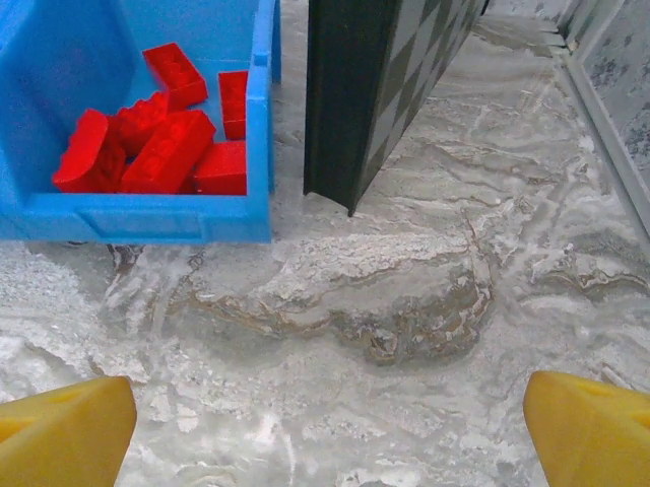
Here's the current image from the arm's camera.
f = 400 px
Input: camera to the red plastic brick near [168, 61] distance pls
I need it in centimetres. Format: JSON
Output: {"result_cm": 35}
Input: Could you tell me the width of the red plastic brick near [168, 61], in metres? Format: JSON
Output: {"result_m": 0.03}
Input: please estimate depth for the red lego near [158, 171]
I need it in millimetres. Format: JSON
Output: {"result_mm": 252}
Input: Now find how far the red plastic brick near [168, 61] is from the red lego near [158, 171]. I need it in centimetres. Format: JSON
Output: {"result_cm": 16}
